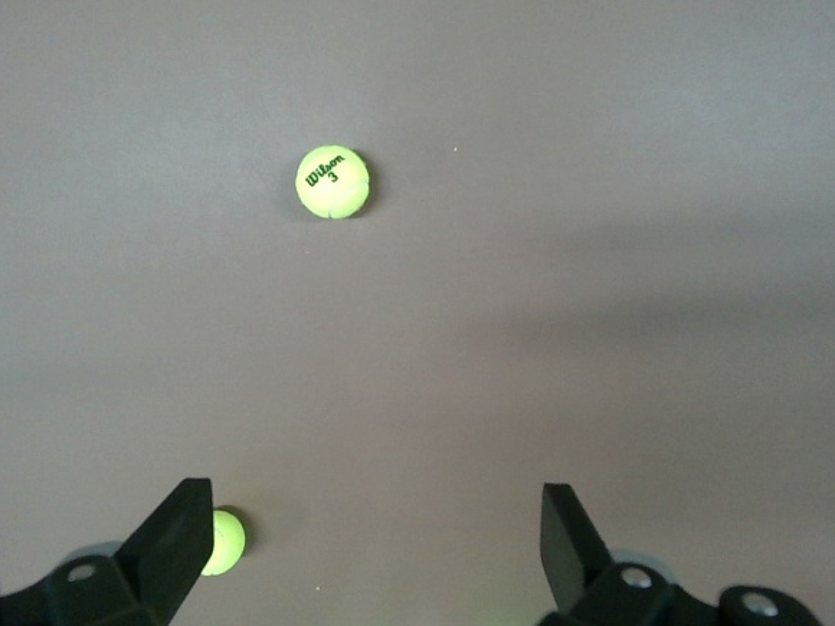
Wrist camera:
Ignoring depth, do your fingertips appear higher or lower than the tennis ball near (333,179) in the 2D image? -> In the 2D image, the fingertips appear lower than the tennis ball near (333,179).
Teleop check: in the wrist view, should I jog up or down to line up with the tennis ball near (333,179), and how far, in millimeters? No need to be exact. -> Roughly 144 millimeters up.
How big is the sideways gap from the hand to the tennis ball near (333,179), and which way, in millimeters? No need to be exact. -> Roughly 62 millimeters left for the tennis ball near (333,179).
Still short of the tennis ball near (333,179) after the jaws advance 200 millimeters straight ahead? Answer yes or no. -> Yes.
